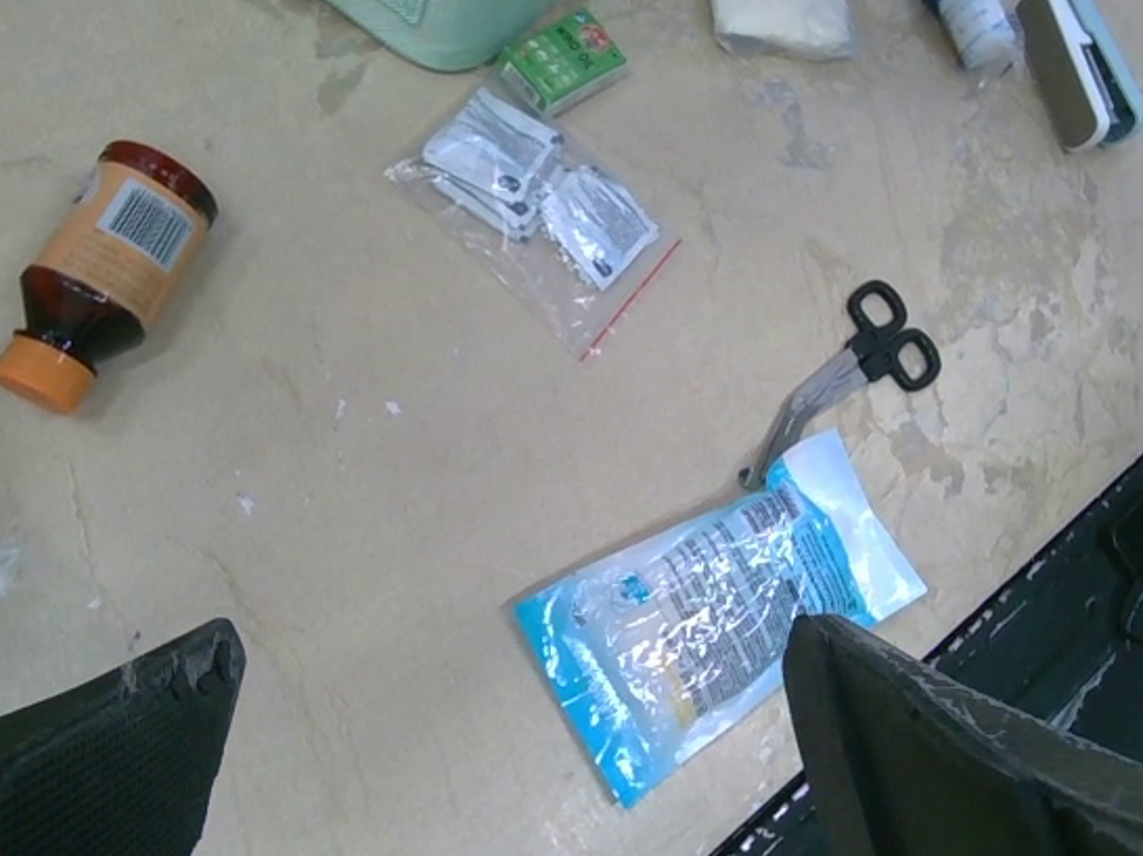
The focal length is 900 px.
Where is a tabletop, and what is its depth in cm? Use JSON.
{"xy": [369, 582], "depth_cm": 35.9}
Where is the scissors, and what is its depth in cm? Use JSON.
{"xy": [848, 384], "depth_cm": 45.4}
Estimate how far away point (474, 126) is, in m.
0.402
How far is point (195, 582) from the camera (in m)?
0.338
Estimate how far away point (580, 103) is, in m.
0.445
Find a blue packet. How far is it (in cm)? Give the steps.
Location: (725, 614)
Opposite edges: (674, 529), (770, 693)
Size in pixels = sqrt((770 - 674)**2 + (693 - 529)**2) = 190 px
Real size ~ 8.4 cm
Distance = focal length * real size / size in pixels = 900 * 8.4 / 190 = 39.8 cm
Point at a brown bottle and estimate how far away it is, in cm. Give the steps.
Location: (103, 250)
Opposite edges: (23, 396), (178, 162)
Size in pixels = sqrt((178 - 23)**2 + (396 - 162)**2) = 281 px
Real size ~ 10.1 cm
Distance = focal length * real size / size in pixels = 900 * 10.1 / 281 = 32.3 cm
